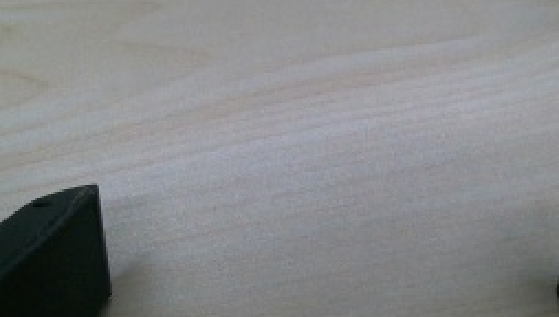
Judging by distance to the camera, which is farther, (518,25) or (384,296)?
(518,25)

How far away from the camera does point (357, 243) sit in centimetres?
10.6

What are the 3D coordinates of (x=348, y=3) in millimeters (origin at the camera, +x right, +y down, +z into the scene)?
(20, -45, 139)

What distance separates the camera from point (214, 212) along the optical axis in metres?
0.111

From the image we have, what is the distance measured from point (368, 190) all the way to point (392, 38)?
0.047m

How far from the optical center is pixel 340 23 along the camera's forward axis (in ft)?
0.446

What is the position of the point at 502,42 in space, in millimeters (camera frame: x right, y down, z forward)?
(62, -32, 131)

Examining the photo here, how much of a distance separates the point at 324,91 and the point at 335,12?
0.028m

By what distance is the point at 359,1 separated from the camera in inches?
5.50

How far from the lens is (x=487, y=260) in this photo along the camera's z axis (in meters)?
0.103

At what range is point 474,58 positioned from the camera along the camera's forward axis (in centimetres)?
12.9

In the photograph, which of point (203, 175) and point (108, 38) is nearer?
point (203, 175)

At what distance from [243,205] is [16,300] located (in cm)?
5.4

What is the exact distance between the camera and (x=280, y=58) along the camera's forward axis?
131mm

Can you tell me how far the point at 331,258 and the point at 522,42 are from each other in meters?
0.082

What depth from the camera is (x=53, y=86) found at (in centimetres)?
12.8

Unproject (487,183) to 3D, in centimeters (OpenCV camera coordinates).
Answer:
(4.9, 0.6, 11.2)

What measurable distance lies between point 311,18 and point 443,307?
0.278ft

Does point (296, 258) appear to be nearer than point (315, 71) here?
Yes

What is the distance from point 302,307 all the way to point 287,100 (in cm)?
5.3

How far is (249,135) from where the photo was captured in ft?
0.393
